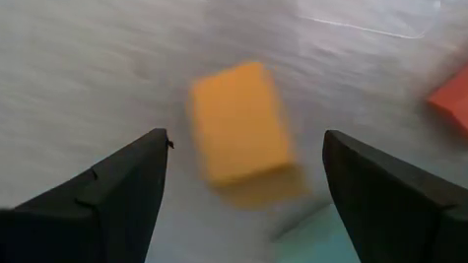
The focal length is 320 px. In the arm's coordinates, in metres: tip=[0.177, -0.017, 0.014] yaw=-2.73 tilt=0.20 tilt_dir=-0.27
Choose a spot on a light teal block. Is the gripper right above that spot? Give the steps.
Light teal block: pixel (314, 245)
Going straight down, the gripper lands at: (253, 117)
Offset right in the image ≈ 0.028 m
Offset up in the image ≈ -0.051 m
Image right, in the arm's axes = (cos(yaw), sin(yaw)) = (cos(-2.73), sin(-2.73)) = (-0.916, -0.400)
Image up, in the arm's axes = (-sin(yaw), cos(yaw)) = (0.400, -0.916)
Move = offset right × image right + offset up × image up = 0.028 × (-0.916, -0.400) + (-0.051) × (0.400, -0.916) = (-0.046, 0.036) m
Target = tip + move = (0.177, -0.017) + (-0.046, 0.036) = (0.131, 0.019) m
Distance to move = √((-0.046)² + 0.036²) = 0.058 m
Lined up (within 0.02 m)? 0.058 ≥ 0.02, so no
